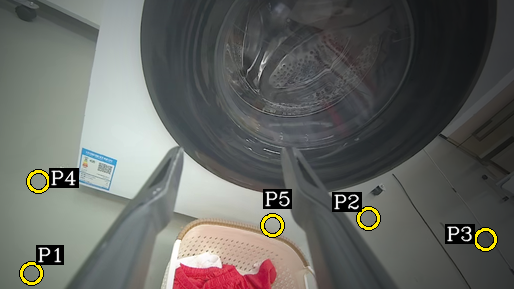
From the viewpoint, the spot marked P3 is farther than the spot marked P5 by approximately 105 centimetres.
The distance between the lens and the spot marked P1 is 37 centimetres.
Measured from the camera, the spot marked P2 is 114 centimetres away.
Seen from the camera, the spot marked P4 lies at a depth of 48 centimetres.
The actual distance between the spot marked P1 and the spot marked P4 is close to 20 centimetres.
